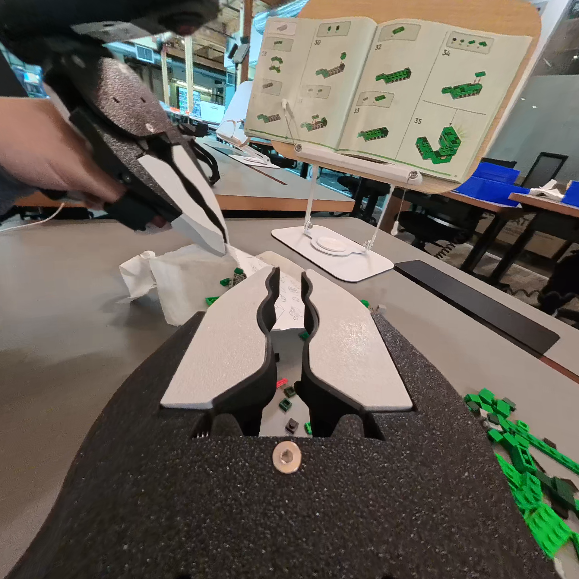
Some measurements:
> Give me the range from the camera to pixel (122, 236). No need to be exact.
The camera is 0.39 meters from pixel (122, 236).
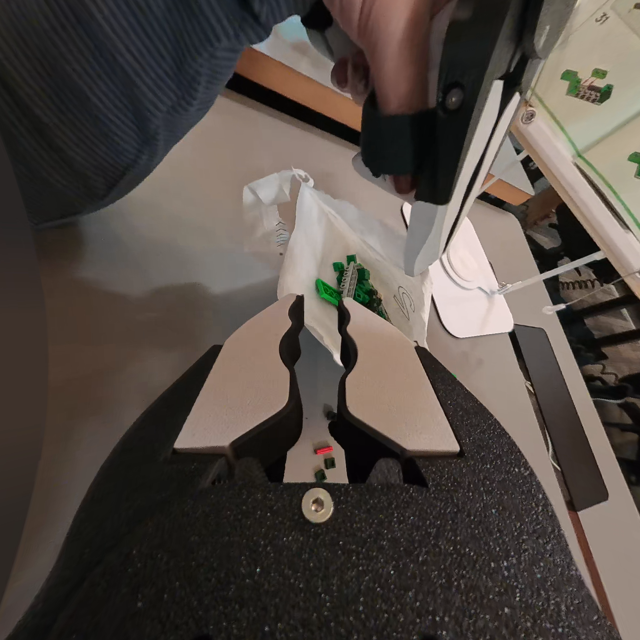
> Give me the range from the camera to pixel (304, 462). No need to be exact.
The camera is 0.22 meters from pixel (304, 462).
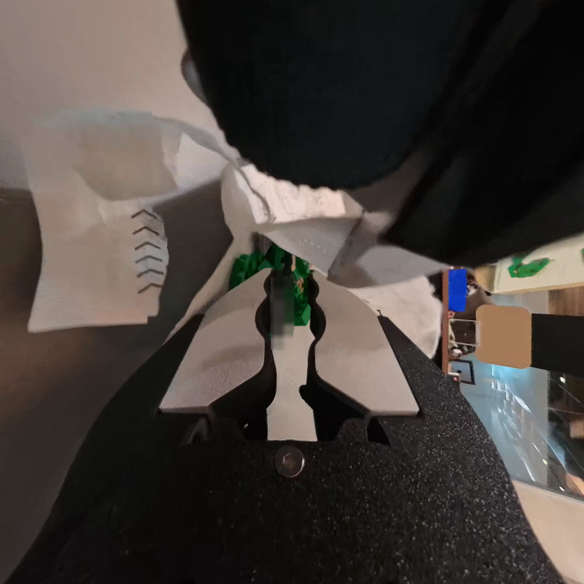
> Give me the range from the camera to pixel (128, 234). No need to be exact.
The camera is 0.10 meters from pixel (128, 234).
